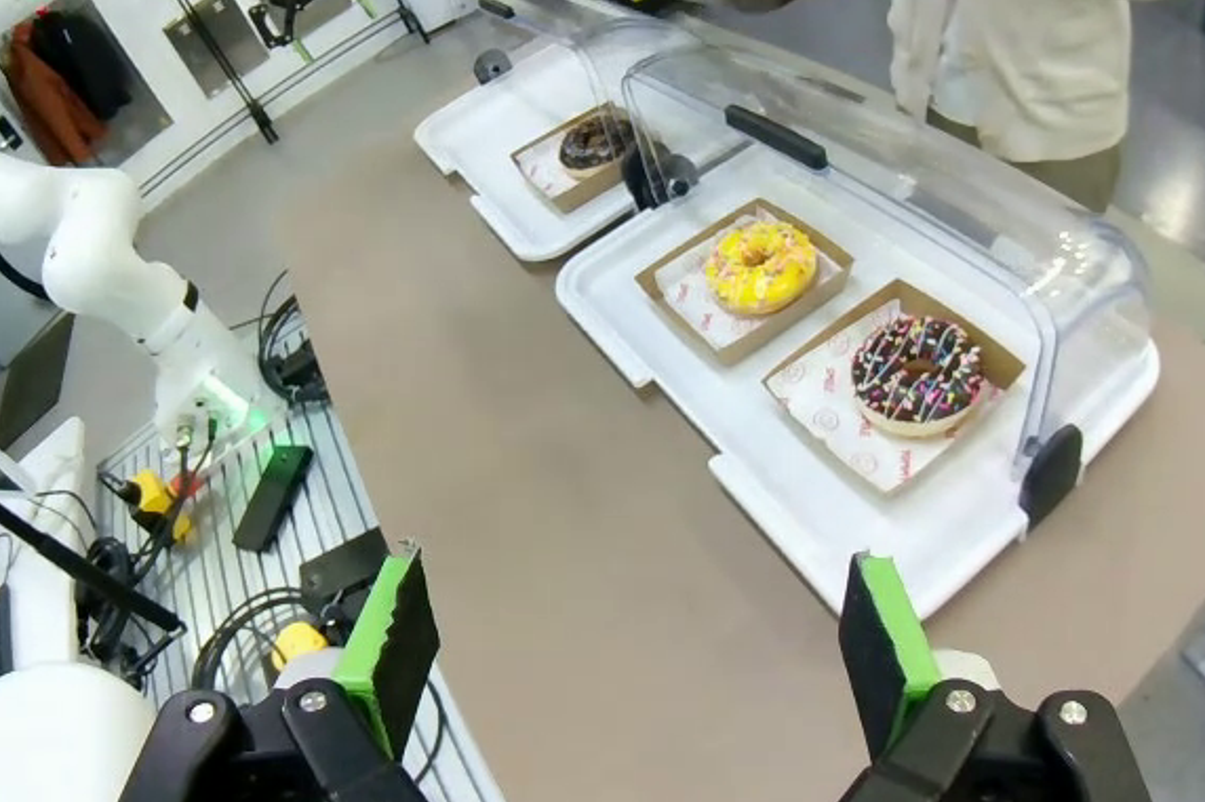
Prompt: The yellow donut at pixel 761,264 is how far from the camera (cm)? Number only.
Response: 62.4

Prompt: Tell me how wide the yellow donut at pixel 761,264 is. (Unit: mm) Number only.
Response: 90

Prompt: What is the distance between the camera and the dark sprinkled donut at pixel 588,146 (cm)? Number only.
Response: 84.1

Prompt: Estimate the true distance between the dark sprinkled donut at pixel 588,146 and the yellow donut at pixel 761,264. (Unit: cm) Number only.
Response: 30.9

